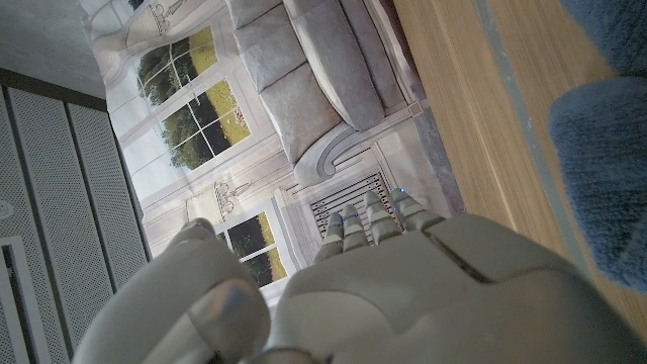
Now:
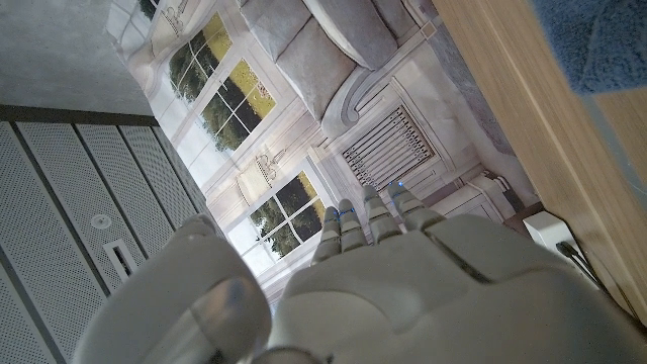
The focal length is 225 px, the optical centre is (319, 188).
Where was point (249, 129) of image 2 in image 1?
[214, 152]
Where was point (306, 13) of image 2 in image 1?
[301, 57]
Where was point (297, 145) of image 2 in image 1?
[264, 183]
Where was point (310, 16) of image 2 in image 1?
[305, 61]
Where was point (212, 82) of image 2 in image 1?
[185, 92]
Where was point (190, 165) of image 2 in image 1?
[135, 172]
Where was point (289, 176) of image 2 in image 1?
[248, 214]
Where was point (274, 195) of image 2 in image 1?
[225, 231]
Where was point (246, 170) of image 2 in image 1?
[200, 194]
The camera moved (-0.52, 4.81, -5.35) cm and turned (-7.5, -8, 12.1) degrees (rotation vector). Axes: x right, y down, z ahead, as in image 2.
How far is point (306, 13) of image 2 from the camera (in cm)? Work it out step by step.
Match in image 1: (301, 57)
Lens distortion: small, but non-square pixels can throw off triangulation
Depth by eye ~ 57.1 cm
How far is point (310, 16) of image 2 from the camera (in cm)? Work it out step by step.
Match in image 1: (305, 61)
Lens distortion: small, but non-square pixels can throw off triangulation
Depth by eye ~ 56.9 cm
